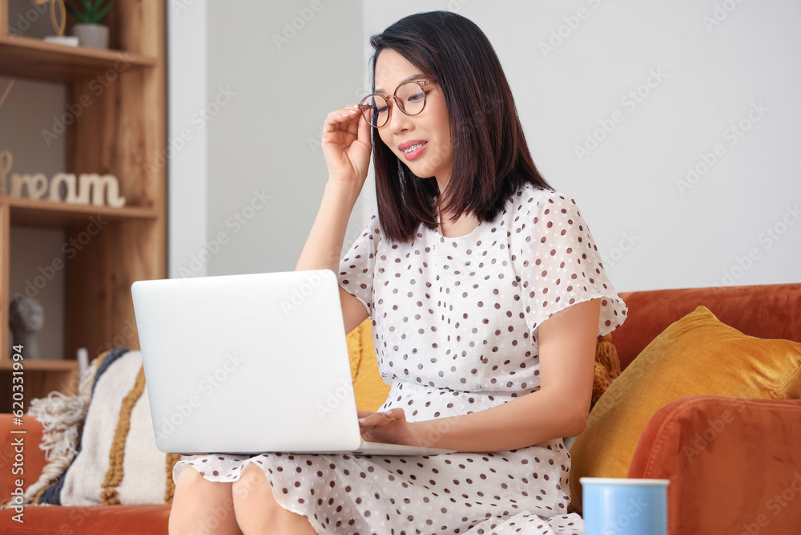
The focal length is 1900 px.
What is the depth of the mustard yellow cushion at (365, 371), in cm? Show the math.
Edge pixels: (362, 322), (375, 411)
Actual size ≈ 17.1 cm
Size in pixels = √((375 − 362)² + (411 − 322)²) = 90 px
Distance = focal length × actual size / size in pixels = 1900 × 17.1 / 90 = 361.0 cm
